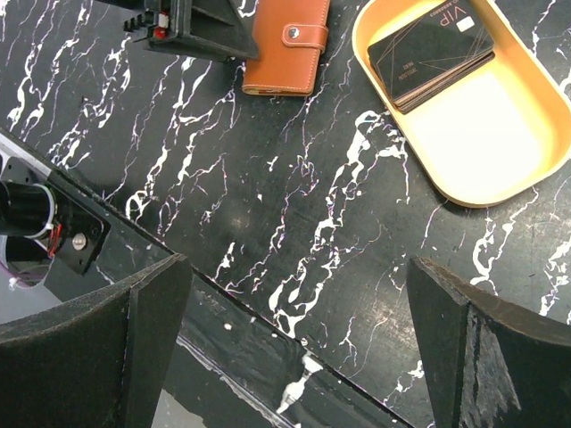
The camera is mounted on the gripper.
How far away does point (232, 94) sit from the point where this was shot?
~406 millimetres.

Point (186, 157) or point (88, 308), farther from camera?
Point (186, 157).

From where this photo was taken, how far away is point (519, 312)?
~84 millimetres.

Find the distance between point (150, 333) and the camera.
~114 millimetres.

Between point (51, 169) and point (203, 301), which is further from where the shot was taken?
Point (51, 169).

